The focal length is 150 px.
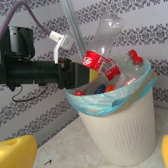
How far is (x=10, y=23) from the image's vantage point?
2.179 ft

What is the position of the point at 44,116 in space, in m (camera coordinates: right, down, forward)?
(-0.204, 0.170, 0.810)

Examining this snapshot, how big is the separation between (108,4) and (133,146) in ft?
1.82

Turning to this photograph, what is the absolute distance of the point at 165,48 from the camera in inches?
21.15

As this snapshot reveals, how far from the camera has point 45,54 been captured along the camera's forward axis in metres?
0.77

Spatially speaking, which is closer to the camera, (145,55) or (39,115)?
(145,55)

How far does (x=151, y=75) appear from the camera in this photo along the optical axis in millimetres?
393

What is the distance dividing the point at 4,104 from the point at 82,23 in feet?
1.76

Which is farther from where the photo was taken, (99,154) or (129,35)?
(129,35)

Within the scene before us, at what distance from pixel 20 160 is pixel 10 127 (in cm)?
72.0

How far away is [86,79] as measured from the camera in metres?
0.36

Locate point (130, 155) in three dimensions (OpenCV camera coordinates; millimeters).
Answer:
(146, 224, 466)

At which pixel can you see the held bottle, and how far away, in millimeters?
[104,38], 400 millimeters

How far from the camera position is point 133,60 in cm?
48.6

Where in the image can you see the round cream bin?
[123,130]

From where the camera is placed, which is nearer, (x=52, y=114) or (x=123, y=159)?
(x=123, y=159)

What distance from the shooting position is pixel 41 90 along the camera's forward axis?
2.566 ft

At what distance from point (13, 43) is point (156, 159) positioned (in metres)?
0.52

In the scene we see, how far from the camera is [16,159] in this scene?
7.6 cm
